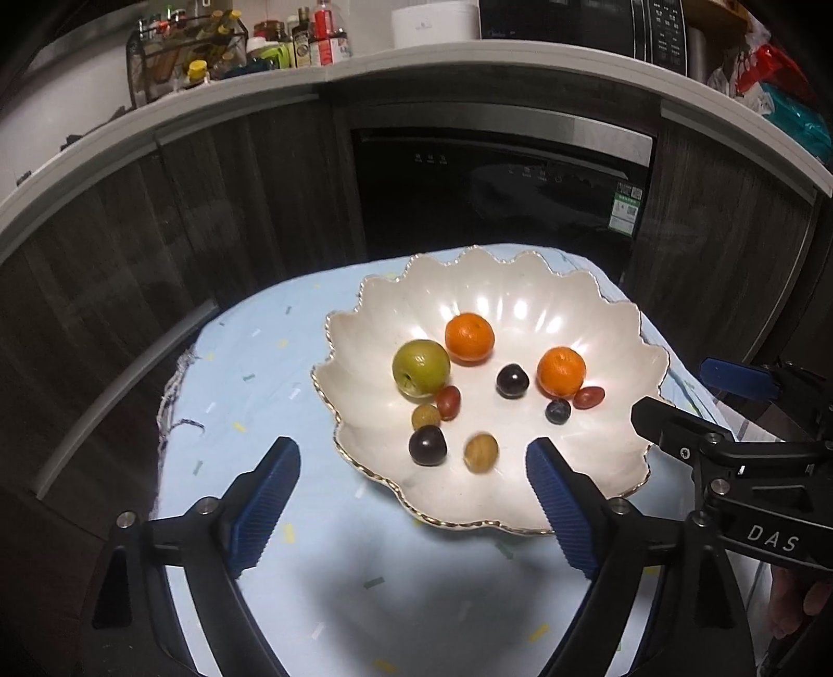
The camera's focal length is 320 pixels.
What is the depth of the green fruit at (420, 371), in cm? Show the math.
Actual size ≈ 4.7 cm
Edges: (392, 371), (450, 371)
Apparent size = 450 - 392 = 58 px
Distance = focal length · actual size / apparent size = 320 · 4.7 / 58 = 25.9 cm
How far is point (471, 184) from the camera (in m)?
0.519
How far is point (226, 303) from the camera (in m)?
0.552
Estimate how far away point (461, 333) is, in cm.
27.7
